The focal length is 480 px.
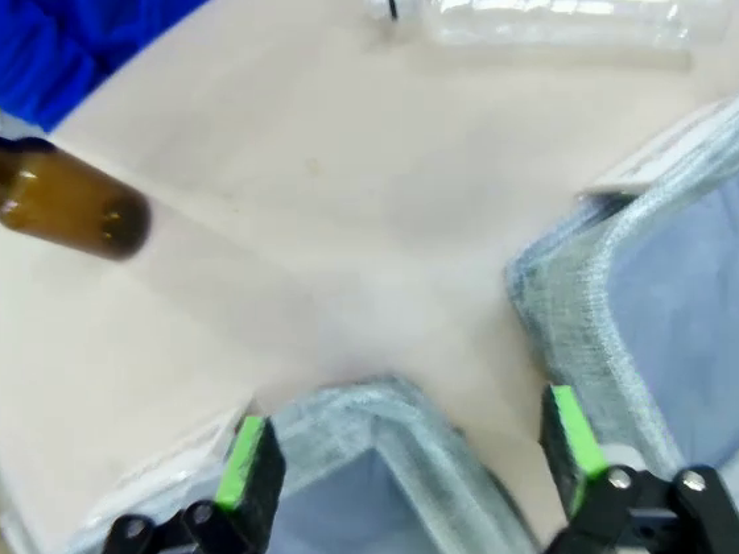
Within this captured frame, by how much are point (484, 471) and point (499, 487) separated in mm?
16

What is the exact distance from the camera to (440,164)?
284mm

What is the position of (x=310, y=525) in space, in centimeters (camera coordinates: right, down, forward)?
(-3.7, 15.2, 26.4)

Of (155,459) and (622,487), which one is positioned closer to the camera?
(622,487)

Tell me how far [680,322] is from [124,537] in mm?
288

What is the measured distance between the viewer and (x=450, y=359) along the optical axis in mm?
268

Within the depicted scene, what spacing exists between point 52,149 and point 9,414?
0.245 metres

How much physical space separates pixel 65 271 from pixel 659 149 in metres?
0.412

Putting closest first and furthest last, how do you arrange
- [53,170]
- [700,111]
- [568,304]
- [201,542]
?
[201,542] < [568,304] < [53,170] < [700,111]

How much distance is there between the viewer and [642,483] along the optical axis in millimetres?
86

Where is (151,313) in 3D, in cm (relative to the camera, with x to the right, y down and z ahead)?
(-14.7, 2.4, 29.9)

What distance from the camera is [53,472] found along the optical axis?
0.295m

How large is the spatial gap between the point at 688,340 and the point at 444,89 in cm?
22.0

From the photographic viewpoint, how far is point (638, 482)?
0.086 metres

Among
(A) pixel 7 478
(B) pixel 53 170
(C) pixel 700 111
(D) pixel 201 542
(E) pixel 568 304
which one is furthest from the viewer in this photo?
(A) pixel 7 478

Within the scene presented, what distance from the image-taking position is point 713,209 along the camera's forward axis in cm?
24.7

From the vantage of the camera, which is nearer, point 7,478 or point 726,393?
point 726,393

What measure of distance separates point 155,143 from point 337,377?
0.213 metres

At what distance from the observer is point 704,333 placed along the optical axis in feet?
0.784

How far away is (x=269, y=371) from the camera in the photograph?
0.282m

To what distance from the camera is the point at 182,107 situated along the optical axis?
31.8cm

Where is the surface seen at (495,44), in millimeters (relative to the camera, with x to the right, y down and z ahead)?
(84, -158, 289)
